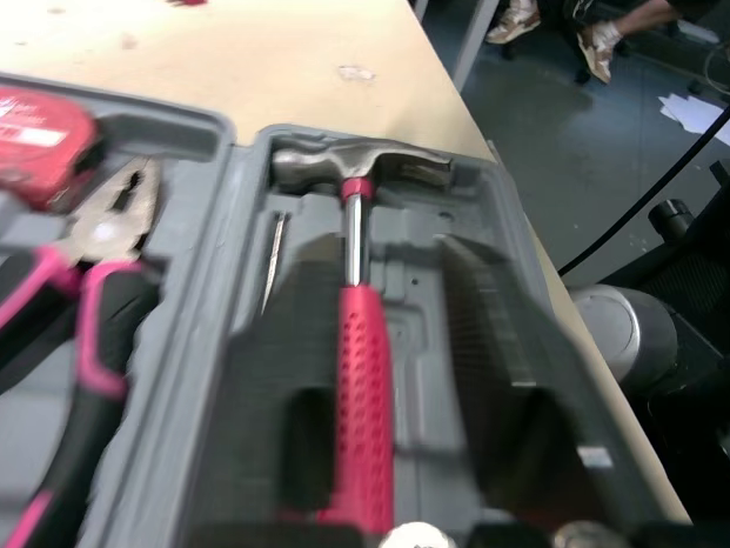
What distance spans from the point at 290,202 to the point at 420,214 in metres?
0.054

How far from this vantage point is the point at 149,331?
129 mm

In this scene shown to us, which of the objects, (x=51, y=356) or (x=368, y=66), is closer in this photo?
(x=51, y=356)

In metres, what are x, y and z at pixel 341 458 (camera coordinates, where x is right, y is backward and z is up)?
(-0.005, -0.090, -0.036)

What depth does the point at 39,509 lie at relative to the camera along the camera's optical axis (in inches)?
3.92

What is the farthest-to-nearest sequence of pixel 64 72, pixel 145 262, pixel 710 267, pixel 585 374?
pixel 710 267 → pixel 64 72 → pixel 145 262 → pixel 585 374

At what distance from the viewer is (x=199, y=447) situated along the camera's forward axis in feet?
0.381

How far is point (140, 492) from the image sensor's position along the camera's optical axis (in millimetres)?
107

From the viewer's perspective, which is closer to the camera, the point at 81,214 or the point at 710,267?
the point at 81,214

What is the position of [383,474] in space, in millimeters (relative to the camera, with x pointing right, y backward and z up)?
(4, -94, -41)

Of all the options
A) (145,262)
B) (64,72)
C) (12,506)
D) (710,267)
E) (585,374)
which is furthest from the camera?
(710,267)

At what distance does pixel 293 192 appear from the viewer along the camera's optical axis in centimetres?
18.9

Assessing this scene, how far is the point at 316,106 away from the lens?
25.8cm

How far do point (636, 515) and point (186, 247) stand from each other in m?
0.138

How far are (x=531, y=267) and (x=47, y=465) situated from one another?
159mm

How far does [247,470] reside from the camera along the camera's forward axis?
0.058 m

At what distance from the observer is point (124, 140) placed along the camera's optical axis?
0.621 feet

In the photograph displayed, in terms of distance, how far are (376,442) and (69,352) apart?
0.097 m

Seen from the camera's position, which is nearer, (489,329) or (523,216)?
(489,329)

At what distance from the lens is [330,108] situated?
26.0 cm

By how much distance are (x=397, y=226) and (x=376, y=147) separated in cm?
3.2

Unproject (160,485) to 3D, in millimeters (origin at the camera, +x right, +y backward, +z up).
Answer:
(-48, -108, -50)

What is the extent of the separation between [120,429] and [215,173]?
0.332ft
